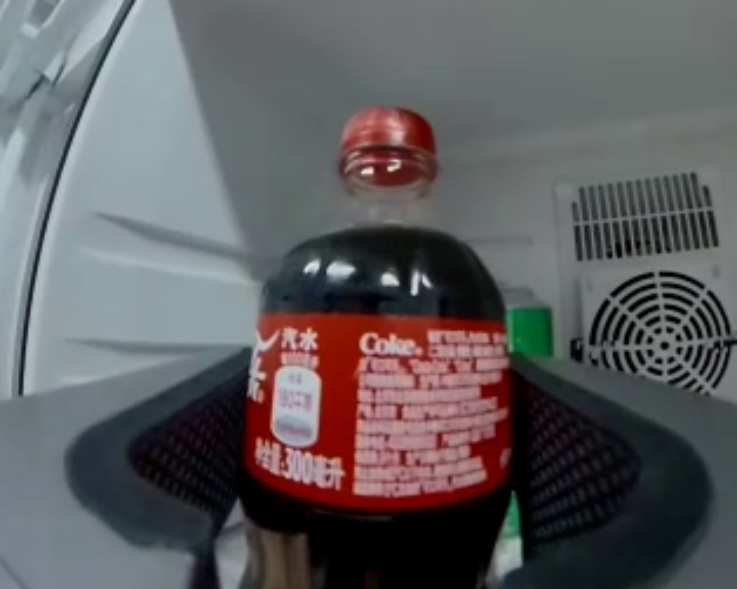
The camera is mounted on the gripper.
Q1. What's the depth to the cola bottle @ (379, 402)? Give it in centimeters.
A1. I'd estimate 7.0 cm.

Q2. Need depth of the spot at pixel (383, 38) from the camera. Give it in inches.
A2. Approximately 4.8 in.

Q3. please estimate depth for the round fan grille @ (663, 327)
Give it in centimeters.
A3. Maybe 16.3 cm.

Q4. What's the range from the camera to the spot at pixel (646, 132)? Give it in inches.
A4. About 6.6 in.

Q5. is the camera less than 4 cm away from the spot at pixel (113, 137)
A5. No

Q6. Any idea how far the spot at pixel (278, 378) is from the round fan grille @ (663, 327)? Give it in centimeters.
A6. It's about 19.6 cm.

